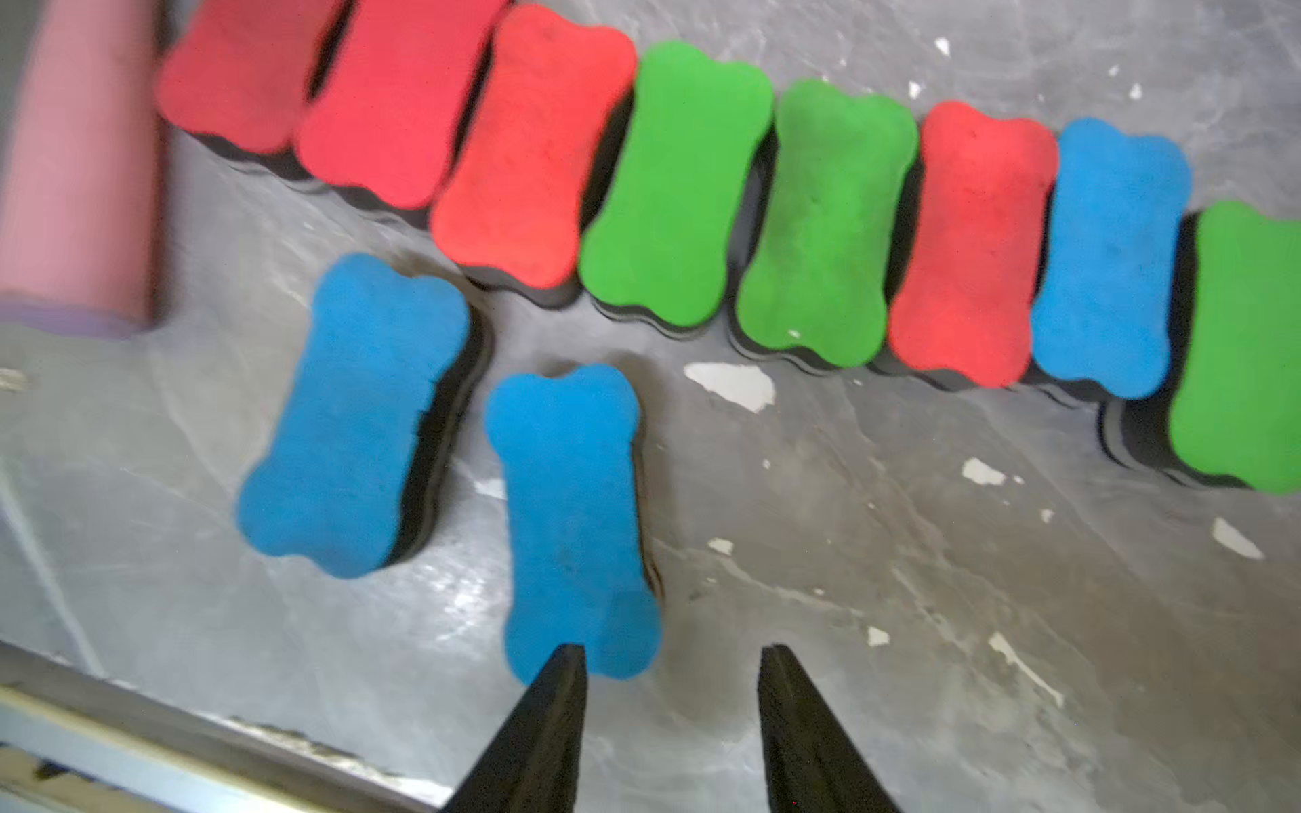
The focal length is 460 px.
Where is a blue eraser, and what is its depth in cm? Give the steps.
Pixel: (1100, 311)
Edges: (1093, 381), (1132, 136)
Span in the image = √((1132 - 1093)² + (381 - 136)²) = 248 px
Physical span ≈ 6.7 cm
Distance from the camera = focal length × physical span / span in the image = 460 × 6.7 / 248 = 12.4 cm
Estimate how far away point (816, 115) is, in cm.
12.2
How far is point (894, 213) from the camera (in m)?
0.12
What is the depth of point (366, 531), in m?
0.11
